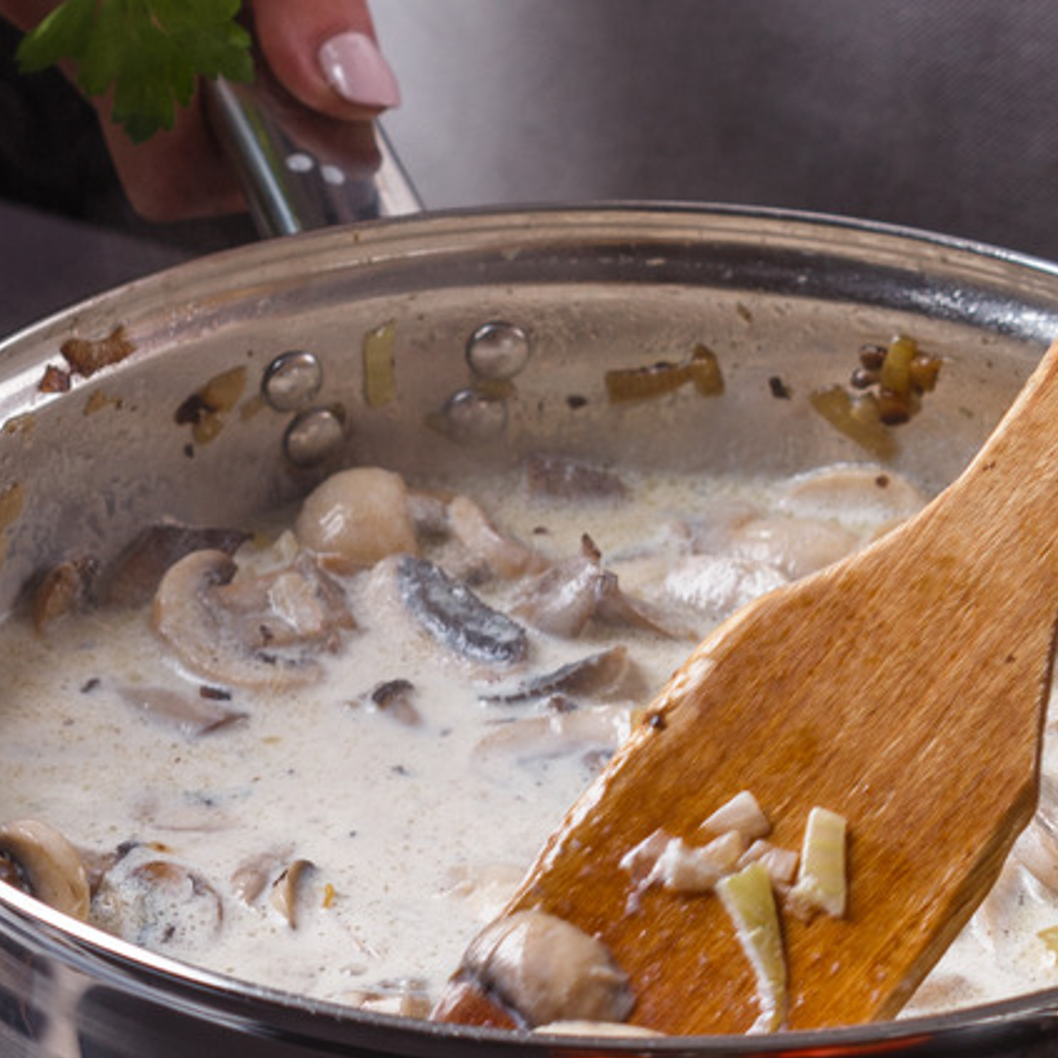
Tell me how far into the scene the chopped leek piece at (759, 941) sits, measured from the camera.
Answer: Roughly 16.4 inches from the viewpoint.
